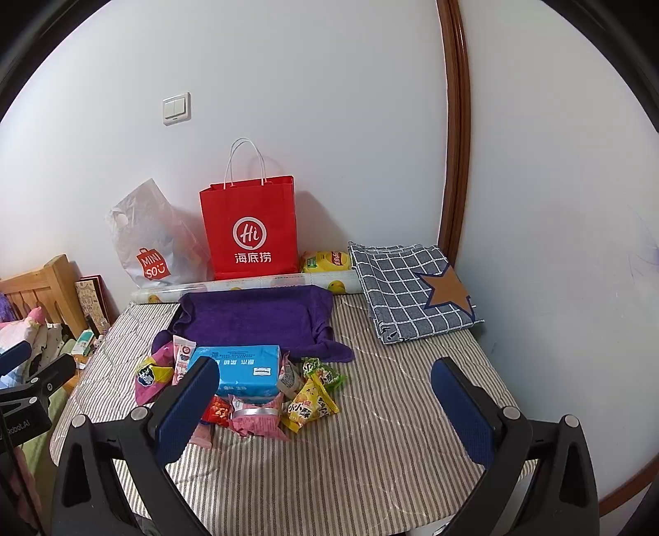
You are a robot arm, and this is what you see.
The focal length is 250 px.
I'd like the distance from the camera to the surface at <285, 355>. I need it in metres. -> 0.396 m.
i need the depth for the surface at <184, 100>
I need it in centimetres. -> 47.6 cm.
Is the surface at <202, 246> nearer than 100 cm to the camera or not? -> Yes.
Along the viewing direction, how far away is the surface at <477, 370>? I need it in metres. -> 0.411 m.
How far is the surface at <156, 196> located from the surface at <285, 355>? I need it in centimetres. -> 49.3 cm.
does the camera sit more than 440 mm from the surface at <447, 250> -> Yes.
